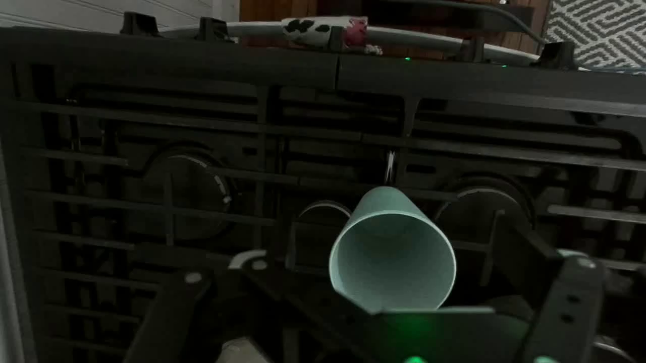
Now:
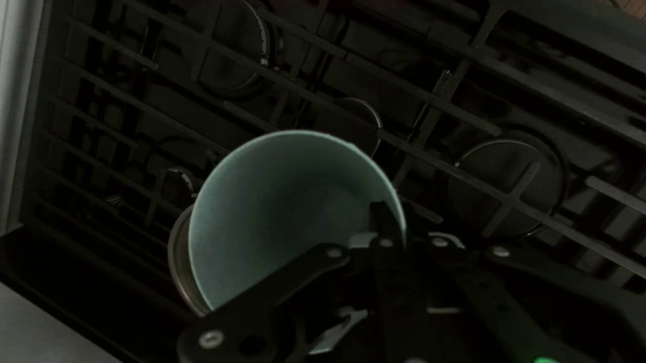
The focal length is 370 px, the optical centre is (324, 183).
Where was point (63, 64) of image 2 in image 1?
[42, 273]
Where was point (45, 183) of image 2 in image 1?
out of view
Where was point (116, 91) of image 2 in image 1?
[101, 279]
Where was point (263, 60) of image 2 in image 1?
[226, 198]
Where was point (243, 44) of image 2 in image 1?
[202, 193]
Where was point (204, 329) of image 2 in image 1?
on the gripper
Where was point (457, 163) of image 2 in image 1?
hidden
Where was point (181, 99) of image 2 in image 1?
[164, 258]
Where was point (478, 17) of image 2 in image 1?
[398, 107]
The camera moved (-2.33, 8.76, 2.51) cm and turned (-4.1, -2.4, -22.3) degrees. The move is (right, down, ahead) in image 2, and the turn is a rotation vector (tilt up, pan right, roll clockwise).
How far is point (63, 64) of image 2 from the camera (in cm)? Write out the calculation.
Same point in image 1: (42, 273)
Lens distortion: small
Without the rotation = (42, 273) rotated by (4.1, 2.4, 22.3) degrees = (59, 138)
Shift in y = 138 - 64 = 74 px
Pixels from centre = 138 - 183 = -45 px
Depth = (focal length * move down - pixels from centre * move ahead) / shift = (370 * 8.76 - (-45) * 2.51) / 74 = (3241.2 - (-112.95)) / 74 = 3354.15 / 74 = 45.3 cm
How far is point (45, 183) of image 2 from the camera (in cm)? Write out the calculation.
Same point in image 1: out of view, so can't triangulate
Estimated depth ≈ 52.9 cm
